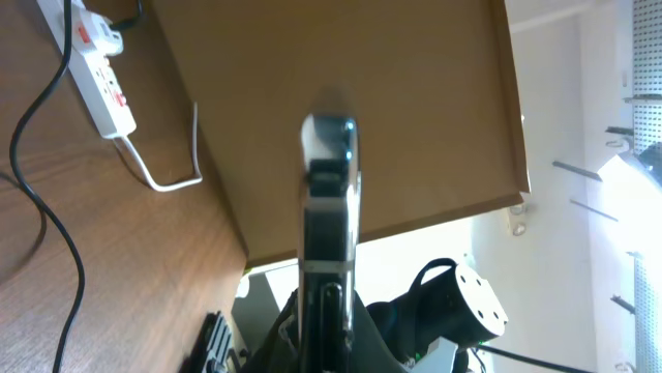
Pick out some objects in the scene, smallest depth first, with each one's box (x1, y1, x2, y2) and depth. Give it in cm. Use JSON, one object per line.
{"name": "black cable", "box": [395, 258, 457, 362], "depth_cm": 26.1}
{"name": "white plug adapter", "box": [72, 6, 123, 56], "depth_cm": 40.2}
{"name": "white power strip", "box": [37, 0, 203, 192], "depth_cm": 40.4}
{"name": "black cable", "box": [110, 0, 144, 31], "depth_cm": 44.5}
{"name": "brown cardboard box", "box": [154, 0, 529, 266], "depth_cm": 81.0}

